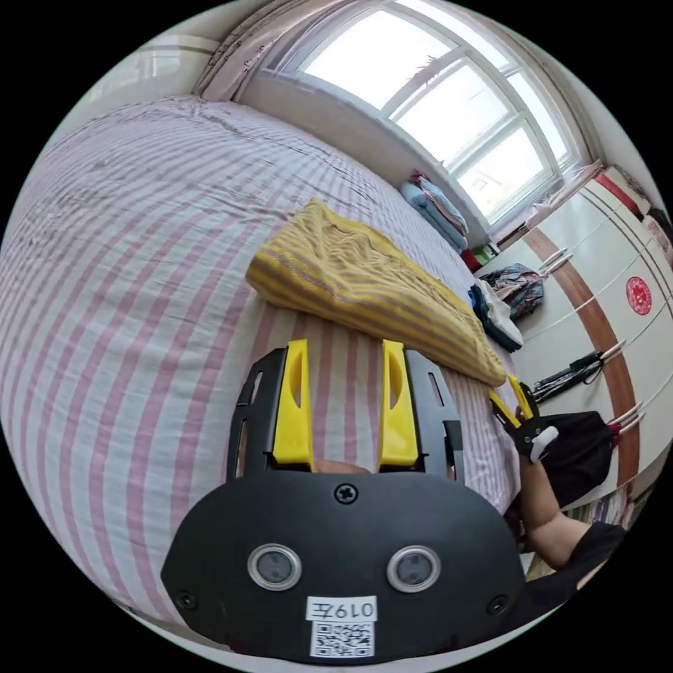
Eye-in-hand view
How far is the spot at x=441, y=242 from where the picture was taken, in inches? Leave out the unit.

47.3

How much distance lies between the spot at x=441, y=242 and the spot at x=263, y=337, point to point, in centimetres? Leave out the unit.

145.6

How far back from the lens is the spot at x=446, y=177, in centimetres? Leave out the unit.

155.4

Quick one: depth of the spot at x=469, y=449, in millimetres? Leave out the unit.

354

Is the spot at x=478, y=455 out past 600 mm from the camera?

Nope

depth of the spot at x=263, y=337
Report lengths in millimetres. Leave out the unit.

223

